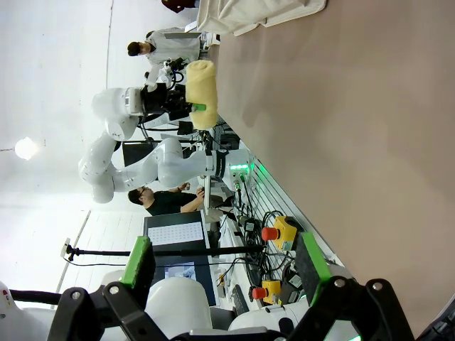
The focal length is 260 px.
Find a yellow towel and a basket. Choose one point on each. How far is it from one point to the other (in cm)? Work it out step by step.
Yellow towel: pixel (201, 89), depth ≈ 66.8 cm
Basket: pixel (259, 14), depth ≈ 40.5 cm
Offset across the image ≈ 14.3 cm
Depth offset = 66.8 - 40.5 = 26.3 cm
Total distance = √(offset across the image² + depth offset²) = √(14.3² + 26.3²) = 29.9 cm
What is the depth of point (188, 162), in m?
1.076
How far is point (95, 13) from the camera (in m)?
4.304
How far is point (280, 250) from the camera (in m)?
0.792
